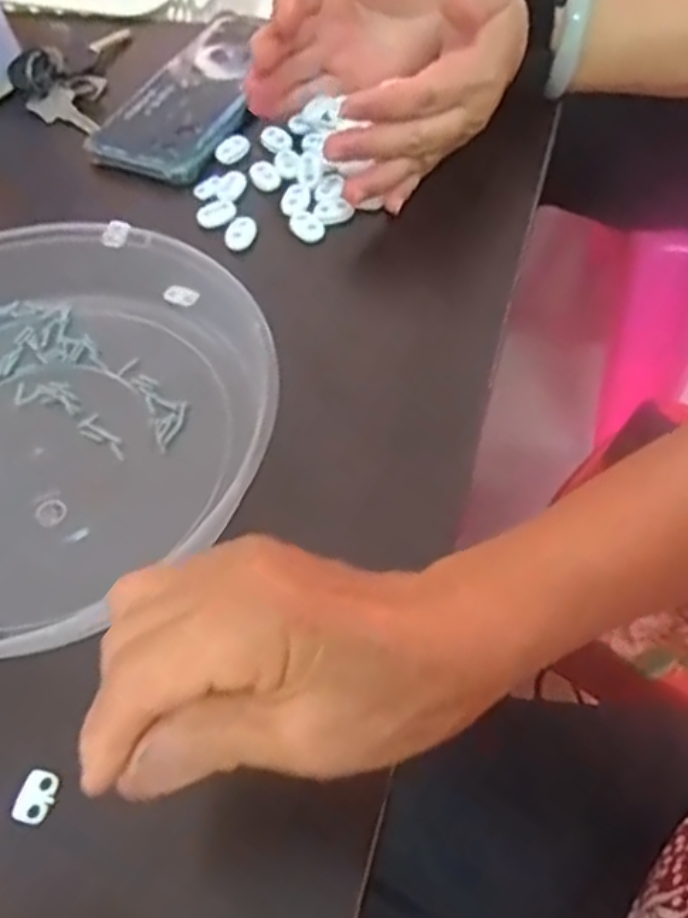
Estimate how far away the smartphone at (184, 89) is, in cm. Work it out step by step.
Edge pixels: (104, 166), (258, 19)
Actual span parallel to the image plane ≈ 13.6 cm
Span in pixels = √((258 − 104)² + (166 − 19)²) = 213 px
Focal length ≈ 850 px
Depth = focal length × actual span ÷ span in pixels = 850 × 13.6 ÷ 213 = 54.3 cm
